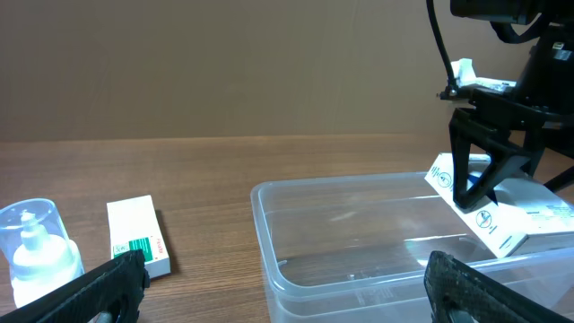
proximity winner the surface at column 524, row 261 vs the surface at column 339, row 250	surface at column 524, row 261
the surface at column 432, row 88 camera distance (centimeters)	67.1
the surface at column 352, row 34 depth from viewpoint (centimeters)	57.0
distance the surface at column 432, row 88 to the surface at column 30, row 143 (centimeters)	83.6
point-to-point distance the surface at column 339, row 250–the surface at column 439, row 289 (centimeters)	27.1
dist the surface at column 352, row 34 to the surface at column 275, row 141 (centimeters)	26.2
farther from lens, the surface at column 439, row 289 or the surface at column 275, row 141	surface at column 275, row 141
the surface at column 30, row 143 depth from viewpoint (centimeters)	53.3
